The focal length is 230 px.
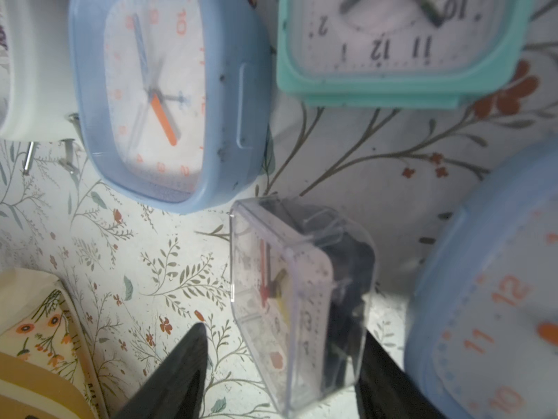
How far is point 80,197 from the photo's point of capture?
0.215 metres

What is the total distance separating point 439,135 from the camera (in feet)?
0.275

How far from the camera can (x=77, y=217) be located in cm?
22.8

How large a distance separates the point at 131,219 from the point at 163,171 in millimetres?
99

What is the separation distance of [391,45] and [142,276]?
0.721 feet

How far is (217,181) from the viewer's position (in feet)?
0.302

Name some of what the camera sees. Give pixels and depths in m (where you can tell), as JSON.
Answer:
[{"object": "small clear-cased clock", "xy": [295, 291]}, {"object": "light blue square clock", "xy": [164, 104], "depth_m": 0.103}, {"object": "large pale blue clock", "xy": [526, 291]}, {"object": "teal clock", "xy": [400, 47], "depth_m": 0.062}]

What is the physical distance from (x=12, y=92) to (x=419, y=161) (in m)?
0.184

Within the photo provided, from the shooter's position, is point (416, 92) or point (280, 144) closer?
point (416, 92)

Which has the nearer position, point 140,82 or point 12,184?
point 140,82

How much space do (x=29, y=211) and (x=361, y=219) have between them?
0.383 m

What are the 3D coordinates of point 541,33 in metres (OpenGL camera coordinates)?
(0.076, 0.048, -0.067)

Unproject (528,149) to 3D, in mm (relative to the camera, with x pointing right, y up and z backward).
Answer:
(73, 16, -69)

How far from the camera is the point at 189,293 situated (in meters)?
0.174

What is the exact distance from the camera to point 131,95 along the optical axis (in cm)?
11.0

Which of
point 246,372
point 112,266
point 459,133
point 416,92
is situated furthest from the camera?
point 112,266

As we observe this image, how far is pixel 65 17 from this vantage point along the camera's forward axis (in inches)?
4.28

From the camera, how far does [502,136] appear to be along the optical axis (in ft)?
0.250
